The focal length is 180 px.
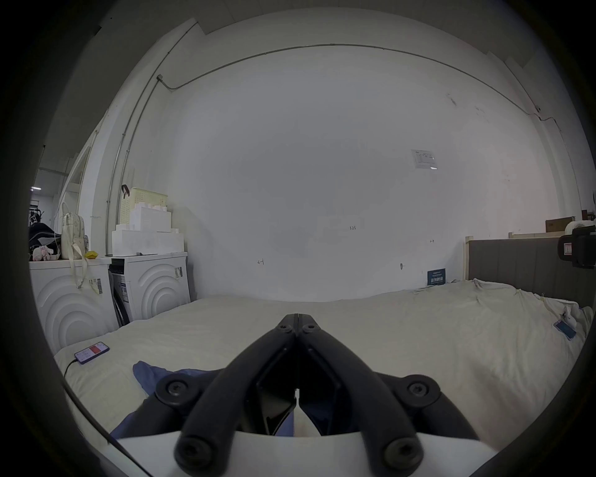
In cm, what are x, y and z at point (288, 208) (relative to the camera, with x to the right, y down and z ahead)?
(-7.1, -21.1, 119.5)

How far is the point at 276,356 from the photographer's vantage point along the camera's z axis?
67mm

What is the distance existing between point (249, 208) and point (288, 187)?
0.319 meters

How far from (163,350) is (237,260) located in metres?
0.858

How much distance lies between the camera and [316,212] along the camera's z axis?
45.94 inches

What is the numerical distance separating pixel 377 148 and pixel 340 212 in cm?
59.1

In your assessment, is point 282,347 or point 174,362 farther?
point 174,362

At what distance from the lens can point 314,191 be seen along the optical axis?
3.844ft

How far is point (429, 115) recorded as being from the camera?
3.390 ft

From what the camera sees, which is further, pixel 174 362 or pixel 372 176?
pixel 372 176

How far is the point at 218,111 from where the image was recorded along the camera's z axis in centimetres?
132.8

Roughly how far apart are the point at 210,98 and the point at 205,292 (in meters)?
2.004

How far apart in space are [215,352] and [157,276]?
736 millimetres

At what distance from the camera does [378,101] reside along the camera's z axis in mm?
1109

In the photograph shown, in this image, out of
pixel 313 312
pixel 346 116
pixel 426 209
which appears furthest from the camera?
pixel 346 116

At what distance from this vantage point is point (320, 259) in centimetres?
115.2

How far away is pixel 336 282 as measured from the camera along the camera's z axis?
44.46 inches

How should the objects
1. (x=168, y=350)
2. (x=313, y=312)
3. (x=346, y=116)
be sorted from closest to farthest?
(x=168, y=350) < (x=313, y=312) < (x=346, y=116)

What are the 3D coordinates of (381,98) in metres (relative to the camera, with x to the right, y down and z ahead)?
(0.732, -1.229, 1.105)

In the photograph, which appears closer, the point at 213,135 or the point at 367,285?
the point at 367,285

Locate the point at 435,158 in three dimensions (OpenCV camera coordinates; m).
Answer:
(1.104, -0.649, 1.039)

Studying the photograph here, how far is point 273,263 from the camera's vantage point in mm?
1199

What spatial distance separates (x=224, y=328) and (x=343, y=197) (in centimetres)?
103.7
